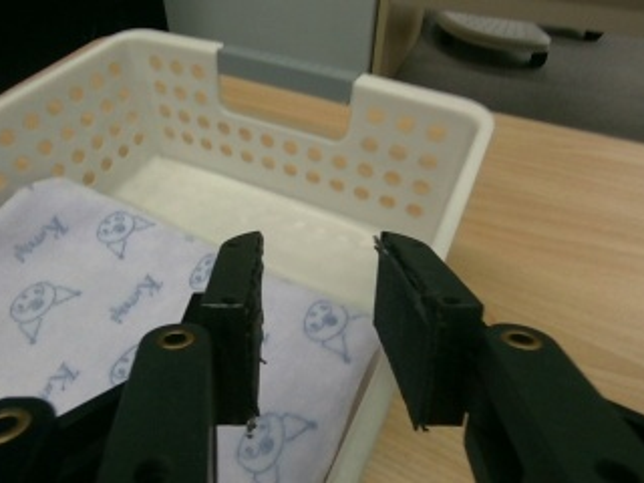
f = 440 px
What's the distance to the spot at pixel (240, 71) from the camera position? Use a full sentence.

The z-distance from the camera to the spot at pixel (240, 71) is 0.227 meters.

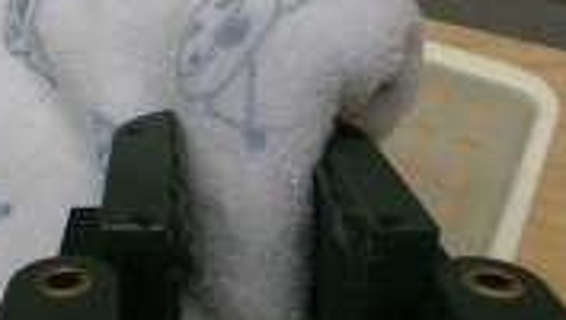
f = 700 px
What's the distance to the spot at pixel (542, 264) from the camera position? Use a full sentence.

The z-distance from the camera to the spot at pixel (542, 264) is 0.283 meters.

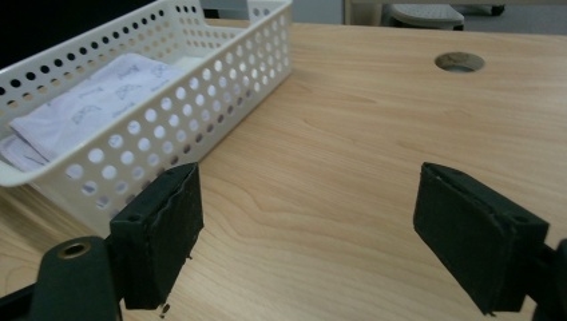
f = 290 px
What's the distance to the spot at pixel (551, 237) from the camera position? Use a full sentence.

The z-distance from the camera to the spot at pixel (551, 237) is 0.169 meters.

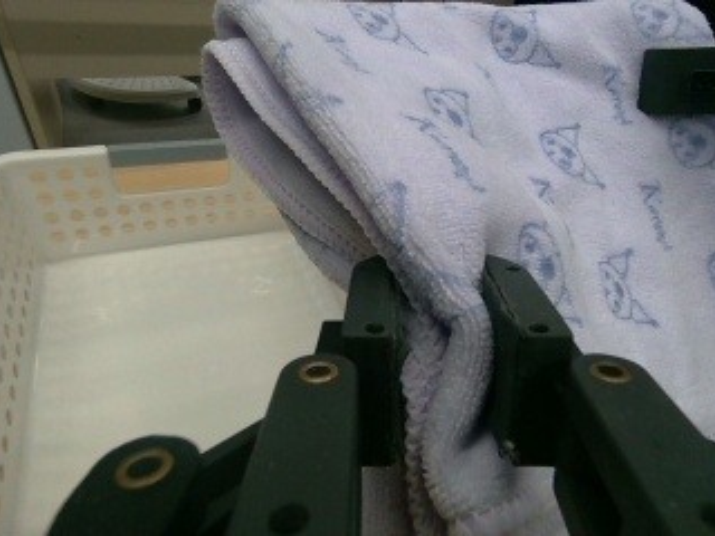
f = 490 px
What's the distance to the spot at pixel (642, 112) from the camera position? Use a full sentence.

The z-distance from the camera to the spot at pixel (642, 112) is 0.178 meters.

